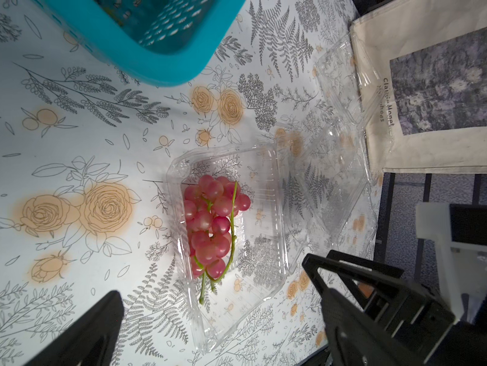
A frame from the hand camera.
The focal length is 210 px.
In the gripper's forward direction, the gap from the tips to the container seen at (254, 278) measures 0.147 m.
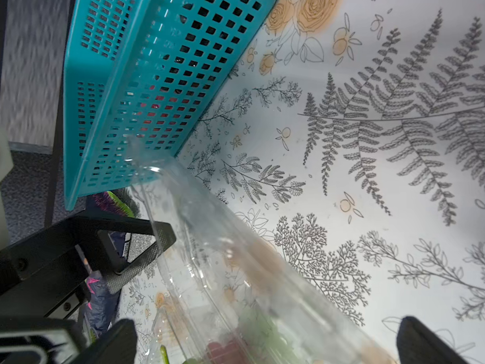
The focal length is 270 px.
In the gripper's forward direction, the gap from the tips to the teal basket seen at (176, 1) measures 0.151 m.
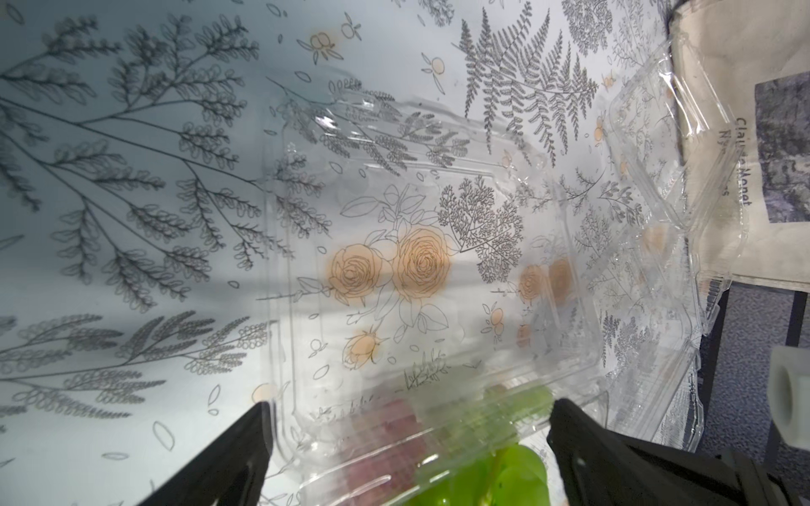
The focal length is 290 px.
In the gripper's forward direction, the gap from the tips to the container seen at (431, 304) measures 0.079 m.
